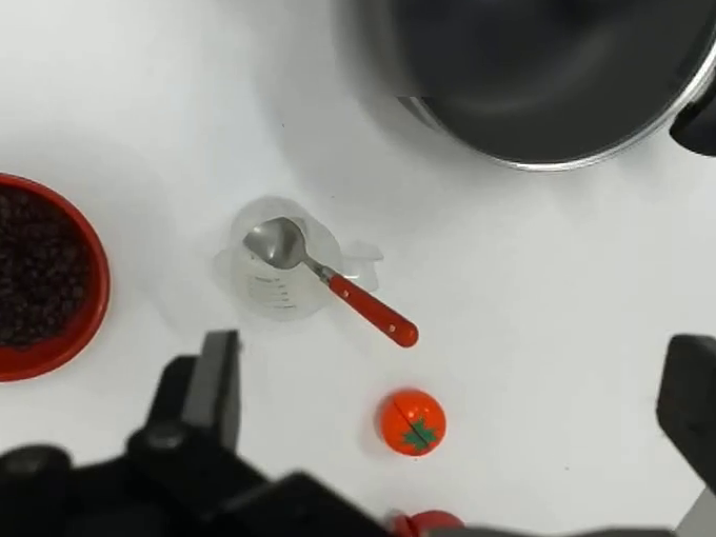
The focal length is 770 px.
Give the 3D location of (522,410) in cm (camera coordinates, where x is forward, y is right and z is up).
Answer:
(74.4, 15.5, -13.4)

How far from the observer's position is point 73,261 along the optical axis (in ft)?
1.898

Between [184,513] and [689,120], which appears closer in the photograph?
[184,513]

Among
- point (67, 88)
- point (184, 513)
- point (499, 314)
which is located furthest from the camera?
point (499, 314)

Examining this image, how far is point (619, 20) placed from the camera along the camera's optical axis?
61.6 centimetres

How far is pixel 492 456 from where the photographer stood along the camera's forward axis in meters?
0.754

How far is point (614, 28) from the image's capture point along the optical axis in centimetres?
61.9

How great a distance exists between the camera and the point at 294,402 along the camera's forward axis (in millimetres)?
688

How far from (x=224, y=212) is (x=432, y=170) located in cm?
17.4

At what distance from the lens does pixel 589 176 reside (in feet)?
2.235

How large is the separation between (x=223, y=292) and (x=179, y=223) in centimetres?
6.9

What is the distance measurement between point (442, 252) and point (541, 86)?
0.513 feet

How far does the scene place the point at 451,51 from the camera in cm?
61.1

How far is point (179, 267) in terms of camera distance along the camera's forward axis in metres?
0.621

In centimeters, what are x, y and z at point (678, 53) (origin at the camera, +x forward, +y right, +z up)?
(57.8, 23.0, 15.6)

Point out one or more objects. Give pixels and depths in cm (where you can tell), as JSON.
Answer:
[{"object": "clear cup", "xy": [273, 292]}, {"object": "black pot", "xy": [576, 27], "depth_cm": 62.8}, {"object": "orange spoon", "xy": [349, 292], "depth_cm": 56.2}, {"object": "desk", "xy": [102, 70], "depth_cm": 55.8}]

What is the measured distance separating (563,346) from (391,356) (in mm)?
165

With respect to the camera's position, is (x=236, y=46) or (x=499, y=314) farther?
(x=499, y=314)
